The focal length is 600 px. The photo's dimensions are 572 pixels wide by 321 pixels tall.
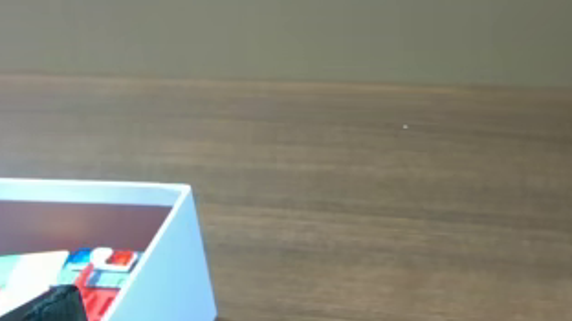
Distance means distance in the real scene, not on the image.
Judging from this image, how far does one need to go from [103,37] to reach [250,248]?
0.39 metres

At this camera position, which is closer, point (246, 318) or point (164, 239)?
point (164, 239)

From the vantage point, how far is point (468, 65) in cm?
59.6

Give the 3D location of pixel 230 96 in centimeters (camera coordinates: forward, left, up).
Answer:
(63.9, 5.6, 6.8)

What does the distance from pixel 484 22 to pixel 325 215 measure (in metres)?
0.28

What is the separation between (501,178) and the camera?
0.45 metres

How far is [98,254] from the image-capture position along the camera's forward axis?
311mm

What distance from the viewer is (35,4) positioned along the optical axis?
703mm

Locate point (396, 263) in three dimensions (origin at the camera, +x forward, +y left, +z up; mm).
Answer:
(387, -73, -66)

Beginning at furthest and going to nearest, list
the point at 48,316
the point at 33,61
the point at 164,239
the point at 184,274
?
1. the point at 33,61
2. the point at 184,274
3. the point at 164,239
4. the point at 48,316

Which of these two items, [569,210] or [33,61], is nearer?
[569,210]

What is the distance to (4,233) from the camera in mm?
369

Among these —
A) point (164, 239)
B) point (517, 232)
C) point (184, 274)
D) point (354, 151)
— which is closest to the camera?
point (164, 239)

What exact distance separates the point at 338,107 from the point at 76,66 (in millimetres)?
329

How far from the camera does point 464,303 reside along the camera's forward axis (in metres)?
0.35

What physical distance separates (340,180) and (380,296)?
13.1 cm

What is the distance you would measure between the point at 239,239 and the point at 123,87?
32.3cm

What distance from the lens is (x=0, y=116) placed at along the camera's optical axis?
2.123 ft

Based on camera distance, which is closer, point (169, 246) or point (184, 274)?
point (169, 246)

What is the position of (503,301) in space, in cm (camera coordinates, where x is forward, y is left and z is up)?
(34.6, -12.9, -8.4)

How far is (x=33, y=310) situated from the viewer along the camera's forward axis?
3.57 inches

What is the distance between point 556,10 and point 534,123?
12.1 centimetres

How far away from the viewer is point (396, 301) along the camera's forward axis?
0.36 m
